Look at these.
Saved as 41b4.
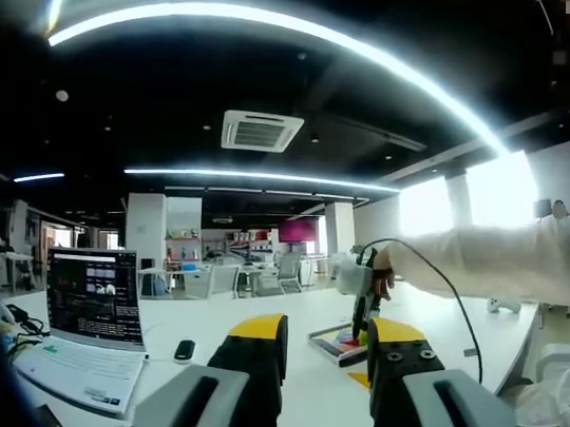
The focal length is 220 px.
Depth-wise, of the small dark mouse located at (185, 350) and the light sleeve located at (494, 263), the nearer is the light sleeve.
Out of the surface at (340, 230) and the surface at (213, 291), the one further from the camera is the surface at (340, 230).
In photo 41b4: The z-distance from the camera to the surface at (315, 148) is 3.40 m.
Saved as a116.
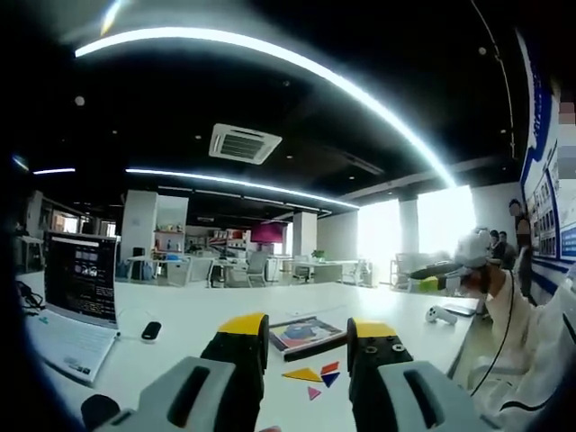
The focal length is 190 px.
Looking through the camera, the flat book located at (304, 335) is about 0.45 m away.
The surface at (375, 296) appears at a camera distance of 0.97 m.
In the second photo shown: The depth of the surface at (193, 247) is 4.42 m.
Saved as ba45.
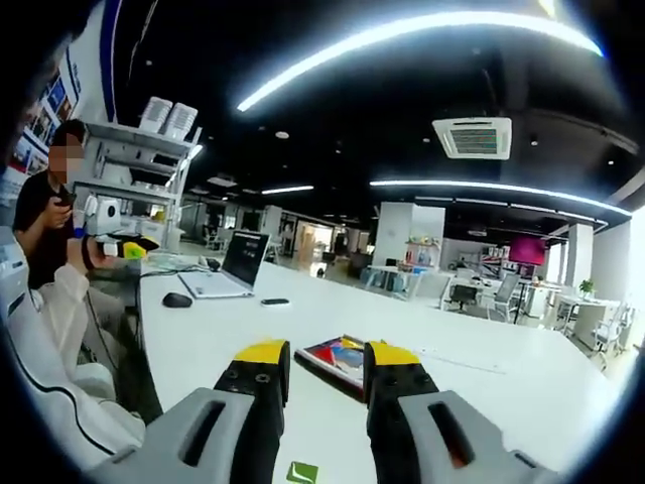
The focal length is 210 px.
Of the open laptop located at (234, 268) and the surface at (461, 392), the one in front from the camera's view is the surface at (461, 392).
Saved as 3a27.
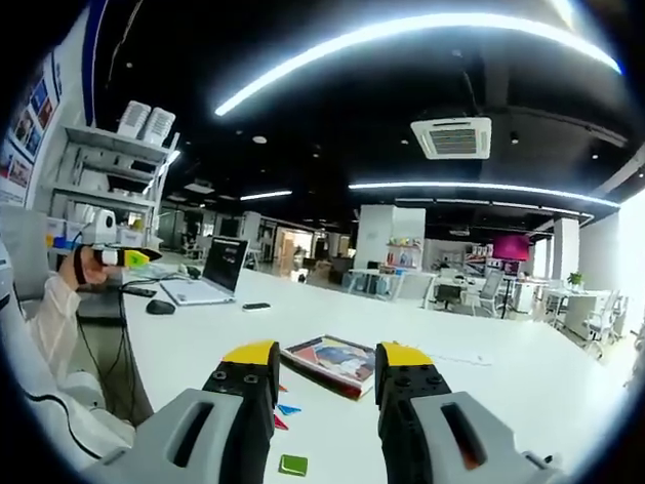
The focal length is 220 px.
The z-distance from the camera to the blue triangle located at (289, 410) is 0.25 m.
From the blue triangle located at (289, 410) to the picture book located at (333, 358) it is 0.18 m.
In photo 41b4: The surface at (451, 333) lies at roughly 0.38 m from the camera.
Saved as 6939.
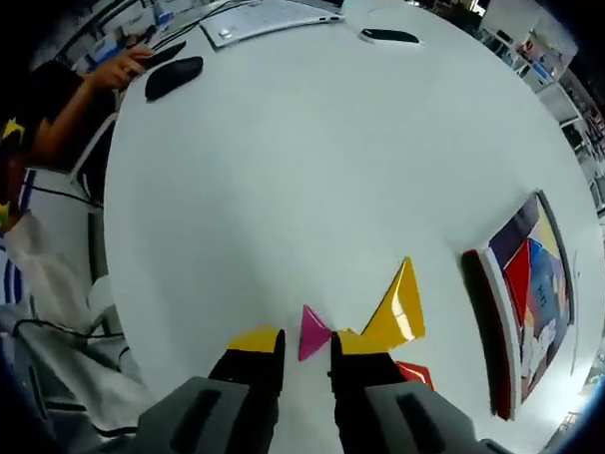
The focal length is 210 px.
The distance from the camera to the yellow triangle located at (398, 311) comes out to 0.12 m.
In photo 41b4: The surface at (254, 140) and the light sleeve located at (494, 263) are 2.82 m apart.
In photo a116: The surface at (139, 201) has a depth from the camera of 3.61 m.
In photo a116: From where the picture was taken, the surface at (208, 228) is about 4.65 m away.
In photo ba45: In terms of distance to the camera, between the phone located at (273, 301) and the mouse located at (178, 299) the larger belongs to the phone.
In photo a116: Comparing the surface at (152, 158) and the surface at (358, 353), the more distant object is the surface at (152, 158).
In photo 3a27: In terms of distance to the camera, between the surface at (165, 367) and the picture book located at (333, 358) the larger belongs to the picture book located at (333, 358).
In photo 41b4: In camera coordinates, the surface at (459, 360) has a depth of 0.26 m.
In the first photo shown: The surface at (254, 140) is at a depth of 2.74 m.
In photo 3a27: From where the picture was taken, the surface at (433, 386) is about 0.06 m away.
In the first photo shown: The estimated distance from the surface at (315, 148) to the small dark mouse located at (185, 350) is 3.34 m.
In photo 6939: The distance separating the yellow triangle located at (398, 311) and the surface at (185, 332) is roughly 0.15 m.
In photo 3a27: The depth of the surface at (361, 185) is 4.20 m.
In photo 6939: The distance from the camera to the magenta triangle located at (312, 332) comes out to 0.12 m.
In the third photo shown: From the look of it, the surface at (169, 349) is 0.30 m from the camera.
